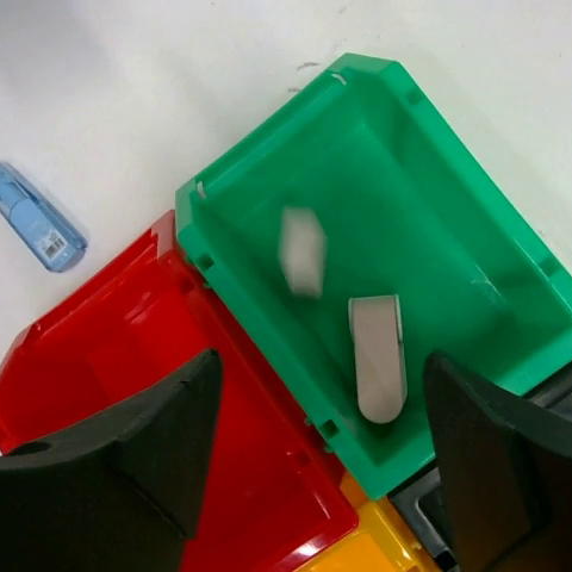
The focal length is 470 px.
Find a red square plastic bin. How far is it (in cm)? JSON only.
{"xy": [144, 316], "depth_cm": 28.4}
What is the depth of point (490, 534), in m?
0.09
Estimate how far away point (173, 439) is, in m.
0.10
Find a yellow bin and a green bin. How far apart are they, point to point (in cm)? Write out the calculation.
Yellow bin: pixel (383, 545), depth: about 19.2 cm
Green bin: pixel (361, 151), depth: about 27.0 cm
Offset across the image: about 18.5 cm
Depth offset = 27.0 - 19.2 = 7.8 cm
Straight-line distance = sqrt(offset across the image^2 + depth offset^2) = sqrt(18.5^2 + 7.8^2) = 20.1 cm
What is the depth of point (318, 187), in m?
0.27
